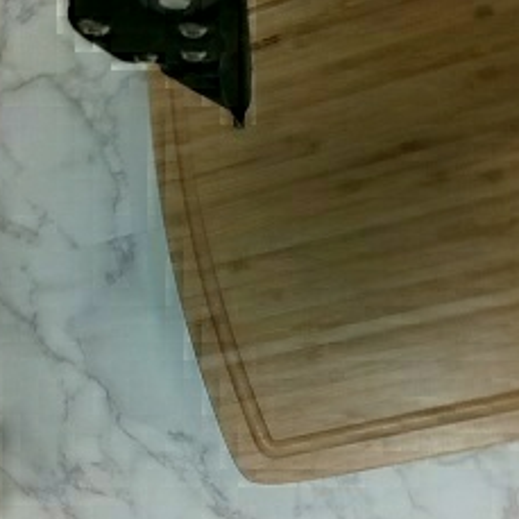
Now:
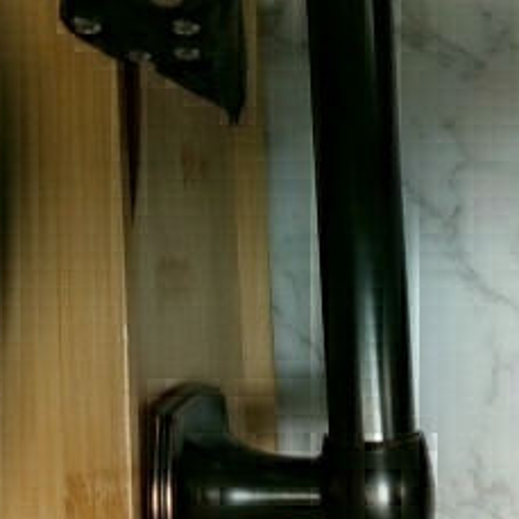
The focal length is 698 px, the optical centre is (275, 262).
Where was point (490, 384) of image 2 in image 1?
[64, 410]
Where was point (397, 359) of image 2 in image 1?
out of view
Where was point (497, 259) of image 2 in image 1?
[59, 338]
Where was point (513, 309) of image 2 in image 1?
[70, 364]
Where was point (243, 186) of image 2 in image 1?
out of view
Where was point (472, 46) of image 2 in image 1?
[31, 223]
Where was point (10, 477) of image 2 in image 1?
out of view
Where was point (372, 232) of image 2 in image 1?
out of view
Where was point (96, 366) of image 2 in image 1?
out of view
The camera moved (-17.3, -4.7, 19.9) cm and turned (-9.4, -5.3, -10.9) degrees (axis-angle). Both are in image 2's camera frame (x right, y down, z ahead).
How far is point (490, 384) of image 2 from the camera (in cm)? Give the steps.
Match in image 1: (64, 410)
Lens distortion: small
Without the rotation = (64, 410) rotated by (9.4, 5.3, 10.9) degrees = (123, 257)
Shift in x = 123 - 490 = -367 px
Pixels from centre = 123 - 275 = -152 px
Depth = (focal length * move right - pixels from centre * move ahead) / shift = (698 * (-17.3) - (-152) * 19.9) / (-367) = (-12075.4 - (-3024.8)) / (-367) = -9050.6 / (-367) = 24.7 cm
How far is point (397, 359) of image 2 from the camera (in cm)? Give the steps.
Match in image 1: out of view, so can't triangulate
Depth ~ 16.8 cm
